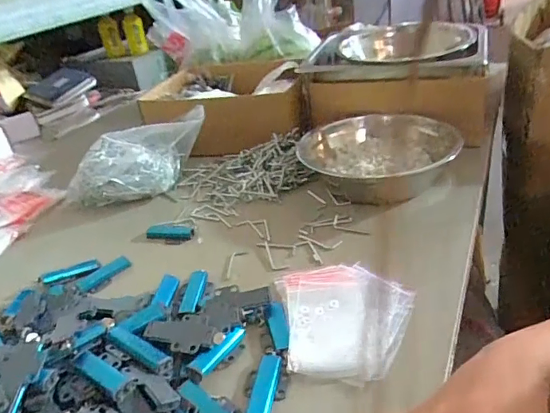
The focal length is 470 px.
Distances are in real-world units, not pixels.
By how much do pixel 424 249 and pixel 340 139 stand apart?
0.254 m

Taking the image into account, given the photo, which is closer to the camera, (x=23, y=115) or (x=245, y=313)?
(x=245, y=313)

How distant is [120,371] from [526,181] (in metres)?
0.711

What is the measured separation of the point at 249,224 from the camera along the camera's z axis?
0.712 m

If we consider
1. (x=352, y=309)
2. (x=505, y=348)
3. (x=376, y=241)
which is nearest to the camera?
(x=505, y=348)

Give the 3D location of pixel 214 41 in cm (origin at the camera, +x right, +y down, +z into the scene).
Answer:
(-15.5, -41.9, 119.6)

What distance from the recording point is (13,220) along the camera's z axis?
807mm

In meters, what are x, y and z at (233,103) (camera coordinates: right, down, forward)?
(-0.077, -0.194, 0.884)

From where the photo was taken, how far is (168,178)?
2.707 ft

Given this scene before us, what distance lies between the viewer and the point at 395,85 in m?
0.820

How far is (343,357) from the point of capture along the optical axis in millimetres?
467

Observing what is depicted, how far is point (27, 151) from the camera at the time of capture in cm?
109.2

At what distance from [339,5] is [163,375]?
1960mm

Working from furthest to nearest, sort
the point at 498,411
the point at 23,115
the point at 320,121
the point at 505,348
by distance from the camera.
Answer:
the point at 23,115, the point at 320,121, the point at 505,348, the point at 498,411

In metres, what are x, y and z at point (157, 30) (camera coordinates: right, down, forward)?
(-0.296, -0.443, 1.183)

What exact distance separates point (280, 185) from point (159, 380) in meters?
0.415

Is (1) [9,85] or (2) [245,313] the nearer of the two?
(2) [245,313]

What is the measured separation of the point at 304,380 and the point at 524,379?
21.0cm

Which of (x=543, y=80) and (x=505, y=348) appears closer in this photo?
(x=505, y=348)

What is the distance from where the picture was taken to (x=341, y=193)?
0.723 meters

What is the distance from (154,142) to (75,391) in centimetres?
53.9

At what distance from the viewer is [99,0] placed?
1.254 m

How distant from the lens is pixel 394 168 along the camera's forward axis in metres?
0.771
